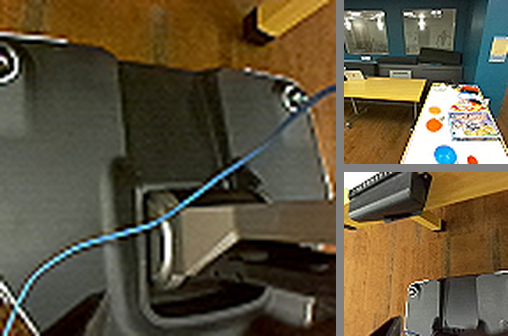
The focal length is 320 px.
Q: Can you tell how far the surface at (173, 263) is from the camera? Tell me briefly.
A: I'd estimate 36.7 centimeters.
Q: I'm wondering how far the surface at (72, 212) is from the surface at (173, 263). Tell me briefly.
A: Around 14.4 centimeters.
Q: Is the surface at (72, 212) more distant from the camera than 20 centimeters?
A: yes
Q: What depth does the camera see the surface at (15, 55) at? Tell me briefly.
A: It's 43.9 centimeters away.
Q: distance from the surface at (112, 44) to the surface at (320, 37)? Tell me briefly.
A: That's roughly 79.3 centimeters.
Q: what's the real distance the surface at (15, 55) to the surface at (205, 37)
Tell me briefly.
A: Close to 65.9 centimeters.
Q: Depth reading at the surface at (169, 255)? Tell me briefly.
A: About 36.8 centimeters from the camera.
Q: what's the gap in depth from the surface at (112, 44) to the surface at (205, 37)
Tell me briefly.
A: Just about 13.4 centimeters.
